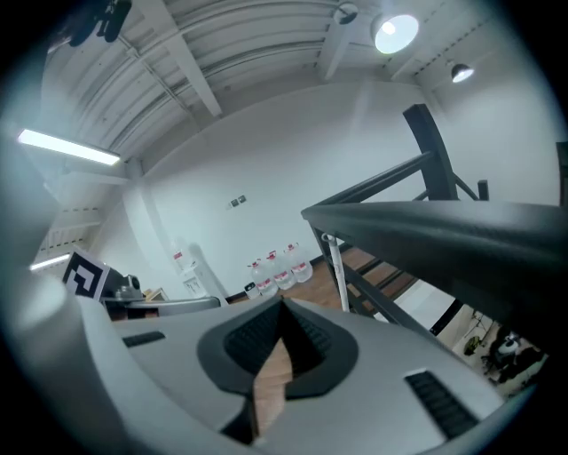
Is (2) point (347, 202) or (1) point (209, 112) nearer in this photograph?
(2) point (347, 202)

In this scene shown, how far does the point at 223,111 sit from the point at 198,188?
4.118 feet

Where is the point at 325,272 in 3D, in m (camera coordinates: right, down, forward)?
(0.532, 0.596, 1.663)

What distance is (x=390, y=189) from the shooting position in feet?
6.29

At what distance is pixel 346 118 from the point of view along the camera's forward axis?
5.733 feet

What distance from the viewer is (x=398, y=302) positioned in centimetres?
66.4

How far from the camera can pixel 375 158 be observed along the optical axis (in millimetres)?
1848

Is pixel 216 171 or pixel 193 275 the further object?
pixel 216 171

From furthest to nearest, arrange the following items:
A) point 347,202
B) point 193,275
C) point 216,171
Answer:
point 216,171, point 193,275, point 347,202

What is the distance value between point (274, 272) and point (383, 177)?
62.12 inches

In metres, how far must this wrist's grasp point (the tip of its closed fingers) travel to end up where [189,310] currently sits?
0.10

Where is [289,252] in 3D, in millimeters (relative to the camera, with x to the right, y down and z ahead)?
(67, 339, 1723)

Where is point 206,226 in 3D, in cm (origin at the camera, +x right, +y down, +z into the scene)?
(-114.3, -1.0, 179.6)

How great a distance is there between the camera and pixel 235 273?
6.218ft

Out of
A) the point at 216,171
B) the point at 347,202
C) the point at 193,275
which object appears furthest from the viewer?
the point at 216,171

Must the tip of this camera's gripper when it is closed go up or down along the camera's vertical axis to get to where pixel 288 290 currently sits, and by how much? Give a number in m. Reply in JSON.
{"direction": "down", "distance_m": 0.788}

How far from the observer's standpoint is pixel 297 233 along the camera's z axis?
1.90m

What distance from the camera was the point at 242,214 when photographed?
5.962 ft

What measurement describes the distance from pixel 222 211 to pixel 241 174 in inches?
23.35

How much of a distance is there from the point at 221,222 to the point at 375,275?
2.02 m

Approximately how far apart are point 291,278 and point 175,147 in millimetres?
2668

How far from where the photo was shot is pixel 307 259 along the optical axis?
1.76 m

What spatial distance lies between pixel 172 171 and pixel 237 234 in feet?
4.79

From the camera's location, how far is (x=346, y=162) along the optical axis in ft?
6.00

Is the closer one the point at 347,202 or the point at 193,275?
the point at 347,202

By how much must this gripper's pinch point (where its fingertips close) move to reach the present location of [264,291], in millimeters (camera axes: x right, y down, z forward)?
(-260, 816, 1597)

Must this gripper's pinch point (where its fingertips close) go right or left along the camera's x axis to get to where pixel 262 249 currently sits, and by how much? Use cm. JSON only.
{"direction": "left", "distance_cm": 31.3}
